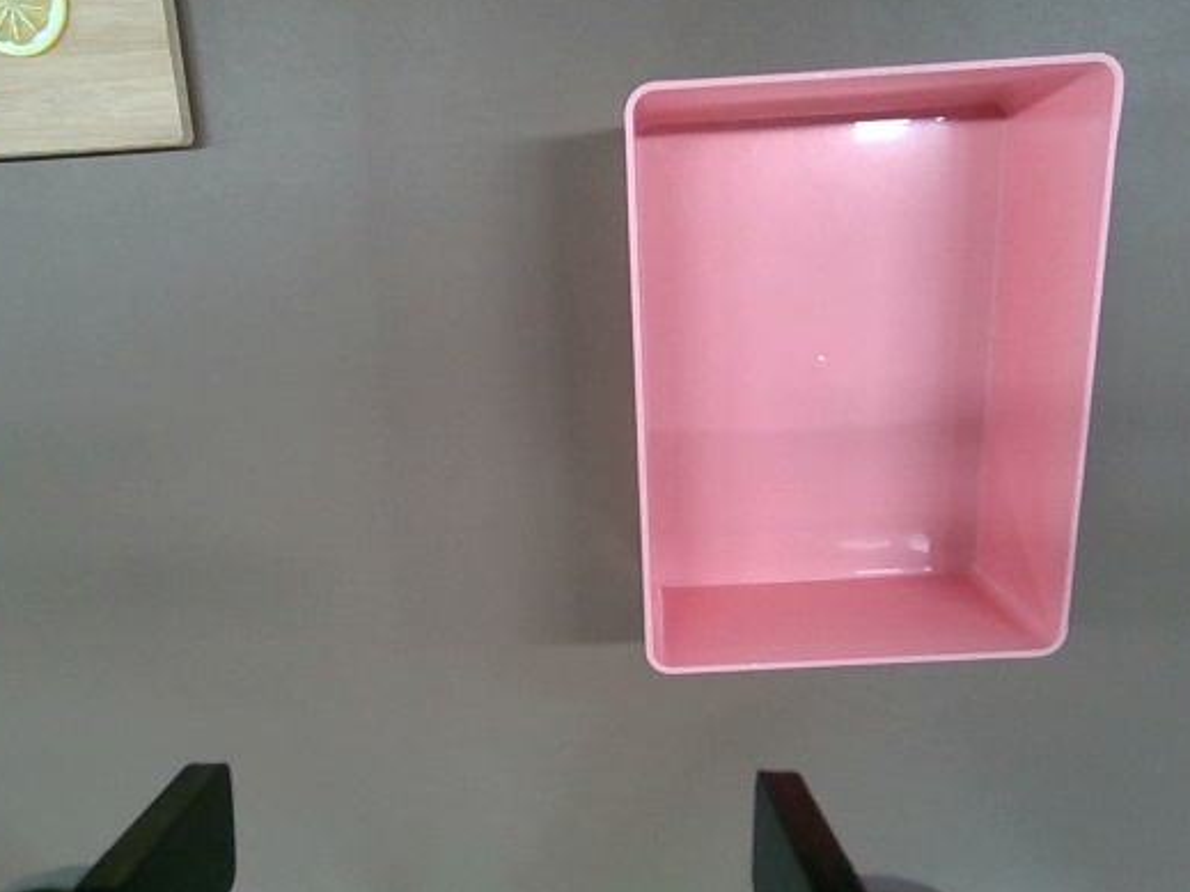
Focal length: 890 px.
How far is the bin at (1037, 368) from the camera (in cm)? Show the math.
Actual size ≈ 25.5 cm
Edge pixels: (636, 374), (1094, 356)
Size in the image = sqrt((1094 - 636)^2 + (374 - 356)^2) = 458 px
Depth = focal length * actual size / size in the image = 890 * 25.5 / 458 = 49.6 cm
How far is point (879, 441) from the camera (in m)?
0.58
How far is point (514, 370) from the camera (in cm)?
57.1
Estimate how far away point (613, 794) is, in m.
0.66
